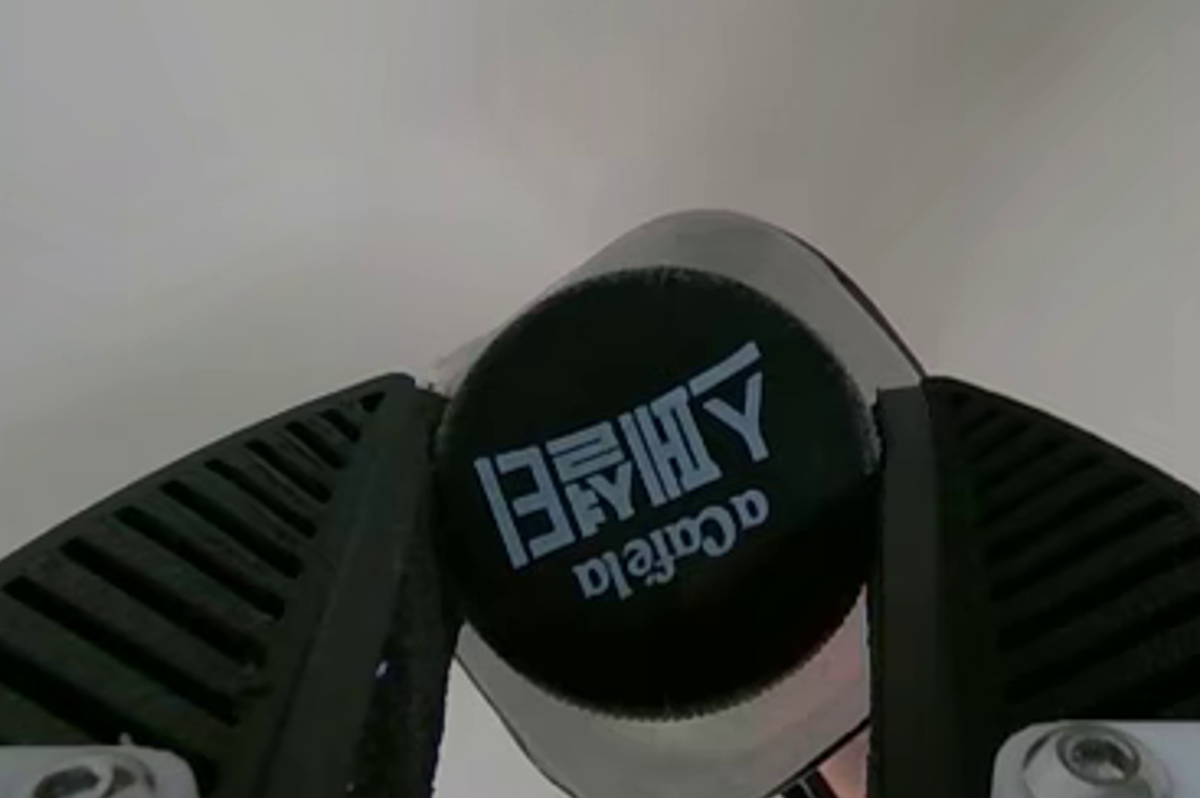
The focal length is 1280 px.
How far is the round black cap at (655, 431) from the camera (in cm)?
10.9
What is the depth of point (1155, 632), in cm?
8.8
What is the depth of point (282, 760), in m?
0.077
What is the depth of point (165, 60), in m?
0.359
